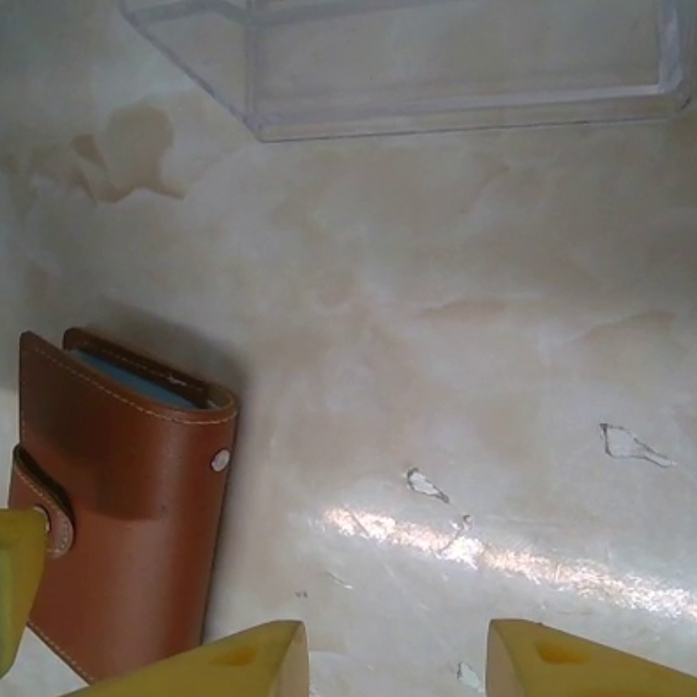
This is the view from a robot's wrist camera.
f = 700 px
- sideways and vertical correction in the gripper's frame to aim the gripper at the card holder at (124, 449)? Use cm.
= 7.3 to the left / 2.4 down
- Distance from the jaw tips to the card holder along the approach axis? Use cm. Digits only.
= 9.4
